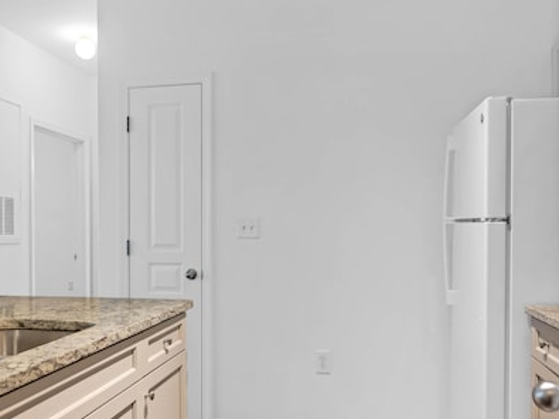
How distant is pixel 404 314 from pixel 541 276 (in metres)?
0.96

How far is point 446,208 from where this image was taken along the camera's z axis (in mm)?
2846

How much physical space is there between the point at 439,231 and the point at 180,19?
1.93m

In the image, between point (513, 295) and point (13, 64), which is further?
point (13, 64)

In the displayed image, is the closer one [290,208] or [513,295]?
[513,295]

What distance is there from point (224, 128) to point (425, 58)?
45.5 inches

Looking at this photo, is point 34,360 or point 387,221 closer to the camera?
point 34,360

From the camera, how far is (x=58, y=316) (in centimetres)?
182

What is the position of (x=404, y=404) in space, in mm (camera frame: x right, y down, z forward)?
(670, 1053, 3124)

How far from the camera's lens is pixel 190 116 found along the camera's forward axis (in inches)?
133

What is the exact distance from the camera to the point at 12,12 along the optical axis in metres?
4.08

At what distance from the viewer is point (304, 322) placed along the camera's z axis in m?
3.23

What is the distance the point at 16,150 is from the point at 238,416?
2751 mm

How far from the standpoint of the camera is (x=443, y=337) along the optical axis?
312 cm

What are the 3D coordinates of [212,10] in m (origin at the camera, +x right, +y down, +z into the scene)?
(-0.40, -1.16, 3.43)

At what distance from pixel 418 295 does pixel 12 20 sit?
11.4 feet

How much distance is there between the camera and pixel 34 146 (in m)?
4.78

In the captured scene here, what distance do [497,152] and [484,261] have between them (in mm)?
428

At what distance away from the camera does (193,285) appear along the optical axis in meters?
3.34

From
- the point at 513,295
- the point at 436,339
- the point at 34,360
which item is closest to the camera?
the point at 34,360

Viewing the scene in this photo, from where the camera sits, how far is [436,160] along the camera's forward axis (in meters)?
3.18

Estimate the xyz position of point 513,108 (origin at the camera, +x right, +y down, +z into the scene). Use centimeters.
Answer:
(89, -38, 232)

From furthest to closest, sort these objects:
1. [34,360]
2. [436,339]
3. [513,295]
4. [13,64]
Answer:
1. [13,64]
2. [436,339]
3. [513,295]
4. [34,360]
